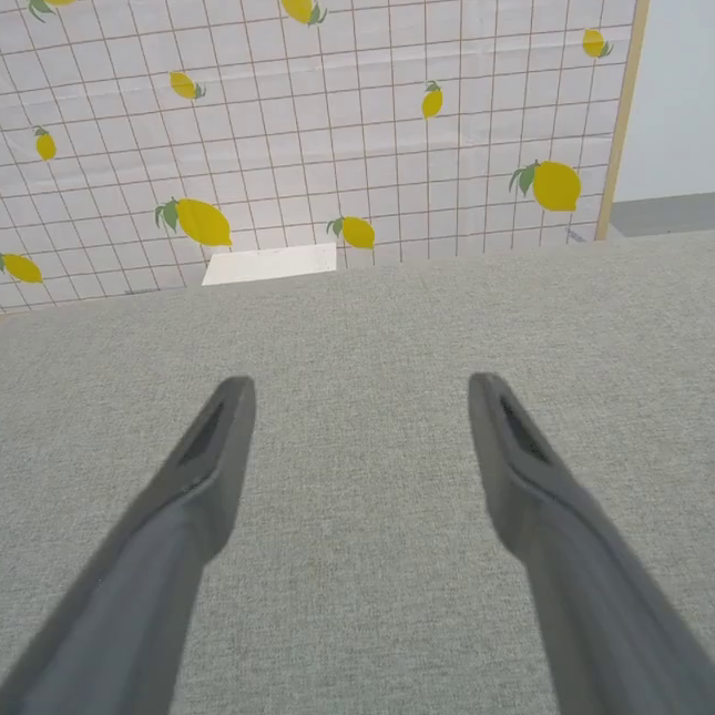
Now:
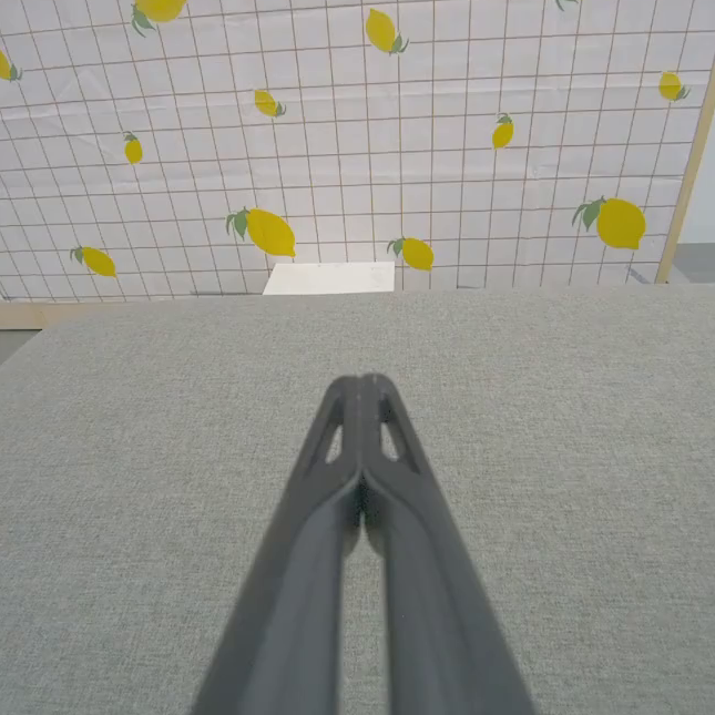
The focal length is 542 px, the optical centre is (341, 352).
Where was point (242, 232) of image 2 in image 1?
[173, 224]
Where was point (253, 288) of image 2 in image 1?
[190, 282]
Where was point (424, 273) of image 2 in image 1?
[366, 251]
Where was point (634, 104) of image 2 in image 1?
[560, 64]
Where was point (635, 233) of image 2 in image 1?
[572, 194]
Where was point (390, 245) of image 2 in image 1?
[329, 226]
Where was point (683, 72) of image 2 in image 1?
[605, 28]
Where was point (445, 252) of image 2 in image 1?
[385, 228]
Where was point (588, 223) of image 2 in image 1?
[524, 188]
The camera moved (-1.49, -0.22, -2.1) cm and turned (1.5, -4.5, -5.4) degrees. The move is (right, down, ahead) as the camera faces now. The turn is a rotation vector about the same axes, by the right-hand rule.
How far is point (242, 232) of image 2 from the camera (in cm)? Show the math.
Match in image 1: (173, 224)
Lens distortion: small
With the camera's turn undone = (173, 224) rotated by (-1.5, 4.5, 5.4) degrees = (231, 228)
Shift in x = 231 - 242 = -11 px
Pixels from centre = 231 - 341 = -110 px
Depth = (focal length × move right - pixels from centre × move ahead) / shift = (542 × (-1.49) - (-110) × (-2.1)) / (-11) = (-807.58 - 231) / (-11) = -1038.58 / (-11) = 94.4 cm
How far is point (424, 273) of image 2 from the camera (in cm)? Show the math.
Match in image 1: (366, 251)
Lens distortion: small
With the camera's turn undone = (366, 251) rotated by (-1.5, 4.5, 5.4) degrees = (417, 270)
Shift in x = 417 - 424 = -7 px, too small to triangulate
Estimated depth ≈ 97.3 cm
